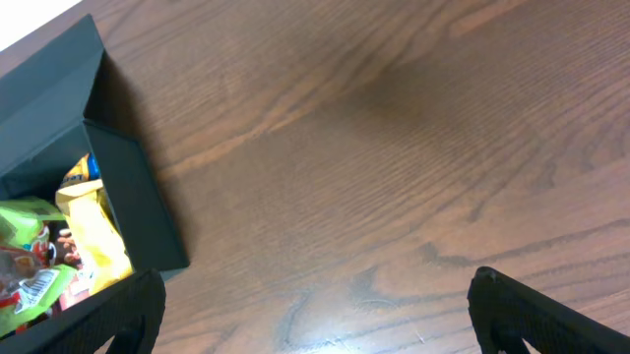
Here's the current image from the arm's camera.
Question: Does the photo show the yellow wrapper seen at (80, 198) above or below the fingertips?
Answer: above

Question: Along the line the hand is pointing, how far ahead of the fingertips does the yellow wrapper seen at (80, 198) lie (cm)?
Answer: 21cm

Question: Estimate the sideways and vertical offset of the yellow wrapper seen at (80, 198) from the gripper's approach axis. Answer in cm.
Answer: left by 24cm and down by 8cm

